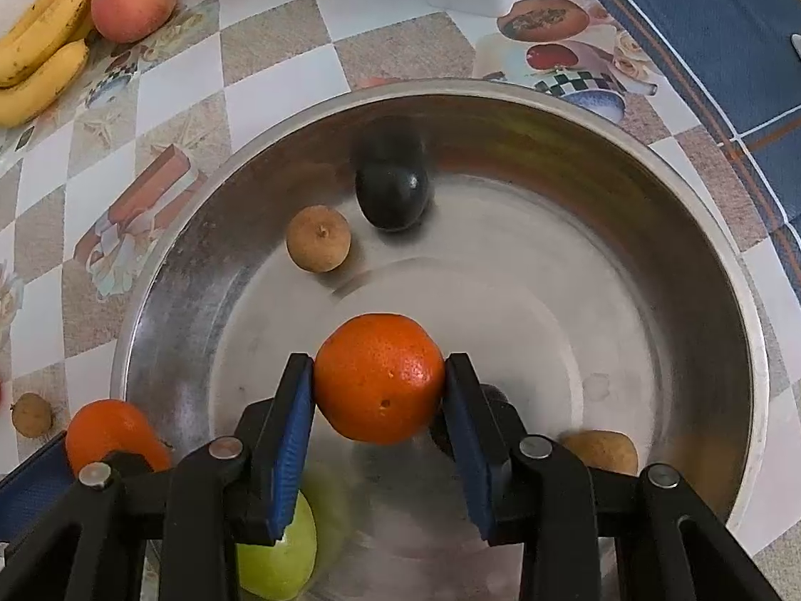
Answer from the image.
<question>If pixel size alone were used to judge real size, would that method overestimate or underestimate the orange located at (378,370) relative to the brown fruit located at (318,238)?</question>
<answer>overestimate</answer>
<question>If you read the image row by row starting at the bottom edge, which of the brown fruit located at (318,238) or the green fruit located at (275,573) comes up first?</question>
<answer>the green fruit</answer>
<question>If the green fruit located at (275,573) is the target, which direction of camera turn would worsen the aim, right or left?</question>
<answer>right</answer>
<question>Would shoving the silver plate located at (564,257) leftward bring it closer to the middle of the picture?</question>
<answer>yes</answer>
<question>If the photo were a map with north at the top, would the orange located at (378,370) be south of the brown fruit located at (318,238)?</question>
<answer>yes</answer>
